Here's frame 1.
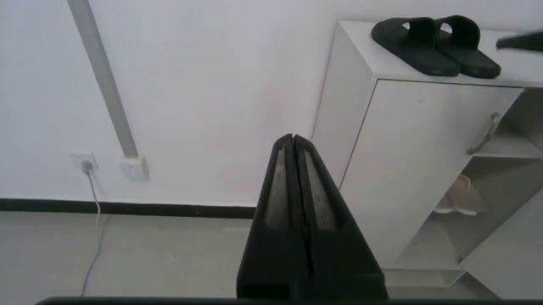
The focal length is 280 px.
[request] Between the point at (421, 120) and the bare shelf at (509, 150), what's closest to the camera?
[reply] The point at (421, 120)
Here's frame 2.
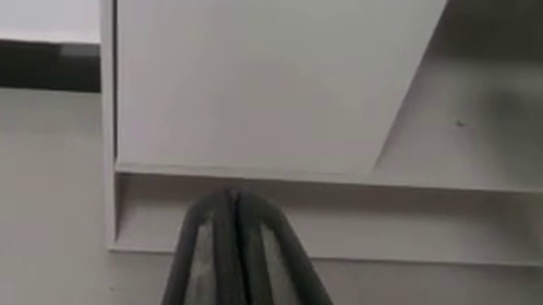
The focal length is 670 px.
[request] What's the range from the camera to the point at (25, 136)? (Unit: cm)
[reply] Around 82.0 centimetres
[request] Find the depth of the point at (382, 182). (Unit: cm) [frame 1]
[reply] Around 60.1 centimetres
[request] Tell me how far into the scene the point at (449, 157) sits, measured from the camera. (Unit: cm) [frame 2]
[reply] Around 74.0 centimetres
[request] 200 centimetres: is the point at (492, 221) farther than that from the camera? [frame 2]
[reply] No
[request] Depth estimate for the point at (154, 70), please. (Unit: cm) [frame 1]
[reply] Around 73.0 centimetres
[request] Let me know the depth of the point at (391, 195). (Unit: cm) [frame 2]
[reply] Around 86.0 centimetres
